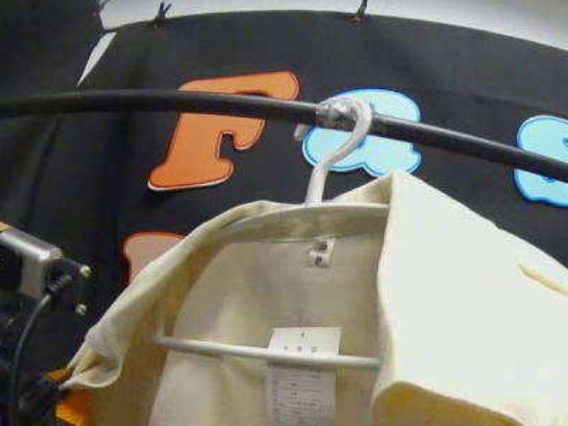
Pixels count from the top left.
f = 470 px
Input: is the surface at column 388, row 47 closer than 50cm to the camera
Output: Nope
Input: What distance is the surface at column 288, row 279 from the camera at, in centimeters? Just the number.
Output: 28.7
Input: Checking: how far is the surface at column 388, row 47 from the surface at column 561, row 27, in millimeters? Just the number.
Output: 1174
